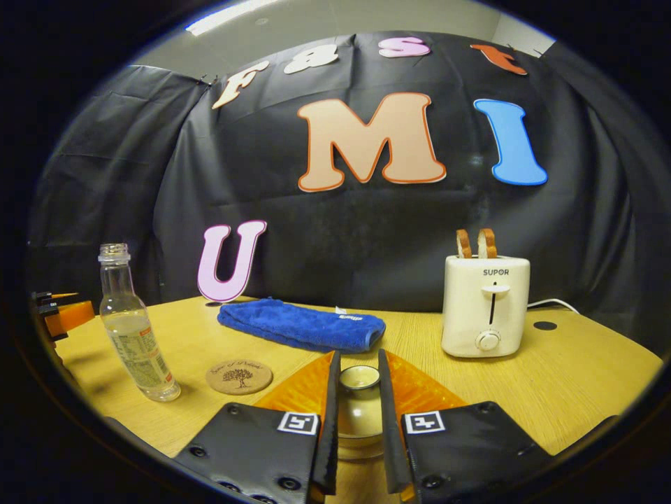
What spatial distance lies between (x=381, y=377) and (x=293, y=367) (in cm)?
23.3

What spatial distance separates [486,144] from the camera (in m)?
0.436

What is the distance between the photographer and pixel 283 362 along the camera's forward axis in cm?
29.8

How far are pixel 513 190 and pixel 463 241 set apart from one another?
275 mm

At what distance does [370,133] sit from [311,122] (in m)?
0.212

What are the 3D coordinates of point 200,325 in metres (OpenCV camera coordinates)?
(-0.333, 0.194, 0.442)

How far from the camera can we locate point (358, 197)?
58.2 centimetres

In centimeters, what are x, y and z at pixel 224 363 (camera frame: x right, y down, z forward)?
(-17.7, 18.9, 27.1)

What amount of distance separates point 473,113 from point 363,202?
18.30 inches

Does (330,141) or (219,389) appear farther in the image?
(330,141)

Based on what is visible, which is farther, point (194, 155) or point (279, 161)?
point (194, 155)

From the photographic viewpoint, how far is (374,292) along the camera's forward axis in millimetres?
590

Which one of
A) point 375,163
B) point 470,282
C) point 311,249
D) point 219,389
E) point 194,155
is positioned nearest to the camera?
point 219,389

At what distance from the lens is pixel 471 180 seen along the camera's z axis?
46.7 cm

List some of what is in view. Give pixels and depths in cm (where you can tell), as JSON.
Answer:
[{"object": "folded blue towel", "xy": [302, 325], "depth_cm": 37.8}, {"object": "round cork coaster", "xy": [239, 376], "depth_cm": 24.0}, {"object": "wooden table", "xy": [577, 371]}, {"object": "cream teacup lid", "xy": [359, 414], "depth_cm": 8.7}, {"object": "clear water bottle", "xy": [135, 335]}, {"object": "white toaster", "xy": [485, 304], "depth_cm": 25.3}]

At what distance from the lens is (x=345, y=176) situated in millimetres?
590

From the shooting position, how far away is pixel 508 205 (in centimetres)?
42.7

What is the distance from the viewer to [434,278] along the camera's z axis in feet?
1.732
